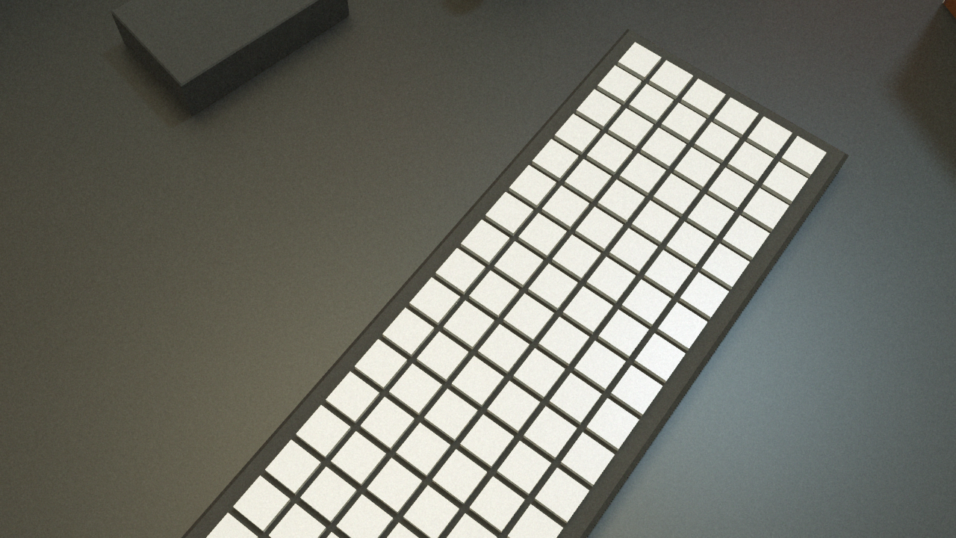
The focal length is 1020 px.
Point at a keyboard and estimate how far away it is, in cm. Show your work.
Pixel: (546, 321)
Endpoints: (421, 264), (641, 457)
Size in pixels = √((641 - 421)² + (457 - 264)²) = 293 px
True size ≈ 13.0 cm
Depth = focal length · true size / size in pixels = 1020 · 13.0 / 293 = 45.3 cm
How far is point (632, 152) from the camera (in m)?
0.497
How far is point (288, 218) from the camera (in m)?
0.490
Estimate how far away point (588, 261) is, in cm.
46.5
